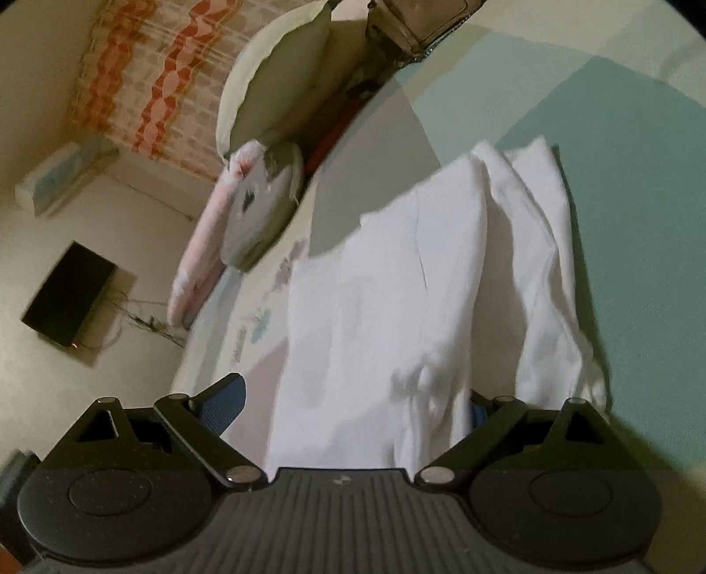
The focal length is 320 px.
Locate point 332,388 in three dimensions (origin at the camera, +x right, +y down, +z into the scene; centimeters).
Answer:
(-0.6, 5.7, 21.7)

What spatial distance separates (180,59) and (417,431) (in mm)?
2834

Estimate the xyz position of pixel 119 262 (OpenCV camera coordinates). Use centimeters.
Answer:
(-163.8, -30.3, 201.6)

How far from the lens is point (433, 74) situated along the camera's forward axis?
381 mm

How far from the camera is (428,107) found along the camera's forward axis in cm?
34.9

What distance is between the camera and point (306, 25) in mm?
464

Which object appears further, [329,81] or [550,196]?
[329,81]

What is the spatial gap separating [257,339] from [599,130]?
49.9 cm

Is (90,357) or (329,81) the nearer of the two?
(329,81)

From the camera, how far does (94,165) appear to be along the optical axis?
217.2 centimetres

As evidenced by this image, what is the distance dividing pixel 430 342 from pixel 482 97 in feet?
0.853

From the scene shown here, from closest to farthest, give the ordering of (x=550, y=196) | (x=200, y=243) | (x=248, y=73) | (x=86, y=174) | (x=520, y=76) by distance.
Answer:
(x=550, y=196) < (x=520, y=76) < (x=248, y=73) < (x=200, y=243) < (x=86, y=174)

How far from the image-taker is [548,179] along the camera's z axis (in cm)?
14.7

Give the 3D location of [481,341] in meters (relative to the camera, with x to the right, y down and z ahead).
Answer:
(0.064, 0.017, 0.141)

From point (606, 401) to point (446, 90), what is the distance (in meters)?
0.379

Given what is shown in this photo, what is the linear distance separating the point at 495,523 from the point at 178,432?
74mm

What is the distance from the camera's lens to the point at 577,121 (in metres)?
0.145

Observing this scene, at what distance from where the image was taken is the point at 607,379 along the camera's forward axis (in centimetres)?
9.6

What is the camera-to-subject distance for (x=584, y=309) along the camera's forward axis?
11.6 cm

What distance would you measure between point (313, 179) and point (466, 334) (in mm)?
609

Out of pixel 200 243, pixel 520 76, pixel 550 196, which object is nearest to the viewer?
pixel 550 196

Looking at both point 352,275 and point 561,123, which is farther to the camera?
point 352,275

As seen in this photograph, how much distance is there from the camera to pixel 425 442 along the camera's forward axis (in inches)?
4.66
